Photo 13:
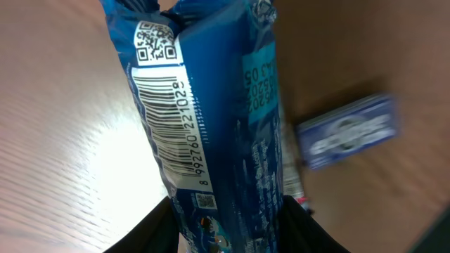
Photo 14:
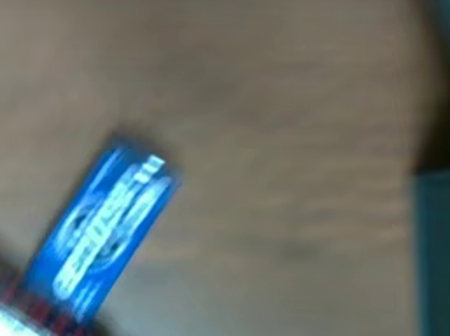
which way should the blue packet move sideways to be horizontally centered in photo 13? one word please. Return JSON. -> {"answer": "left"}
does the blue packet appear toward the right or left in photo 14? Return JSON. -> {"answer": "left"}
